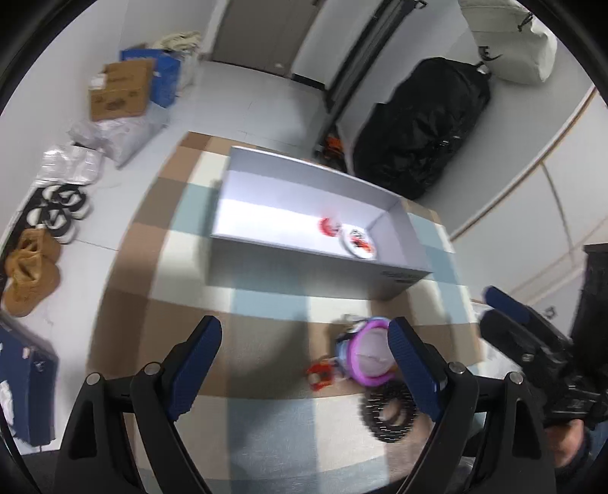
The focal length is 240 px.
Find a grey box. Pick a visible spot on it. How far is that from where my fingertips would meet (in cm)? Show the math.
Where the fingertips would meet: pixel (302, 320), depth ≈ 13.1 cm
Grey box: pixel (269, 244), depth ≈ 13.2 cm
Ahead = object depth - fingertip depth = 13.2 - 13.1 = 0.1 cm
Right of the fingertips ≈ -1.9 cm
Down from the fingertips ≈ -4.3 cm
Straight-line distance = √(ahead² + right² + down²) = √(0.1² + (-1.9)² + (-4.3)²) = 4.7 cm
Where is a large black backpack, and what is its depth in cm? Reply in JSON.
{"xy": [410, 136], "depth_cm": 42.3}
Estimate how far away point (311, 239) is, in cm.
23.2
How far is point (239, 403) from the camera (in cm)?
13.1
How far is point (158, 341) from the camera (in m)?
0.130
